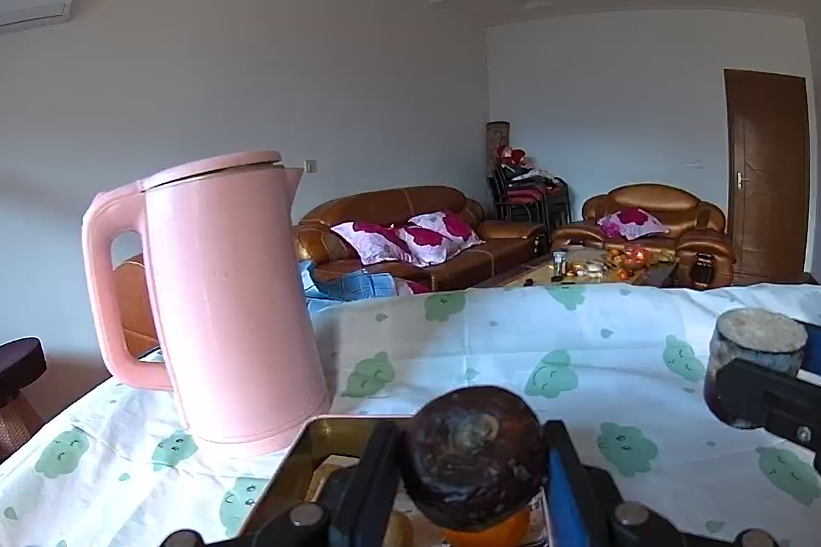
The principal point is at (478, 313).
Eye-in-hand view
What is the camera-relative position of the pink kettle, in inches, with the axes x right, y forward, z up?
Answer: (-6.7, 11.4, -1.3)
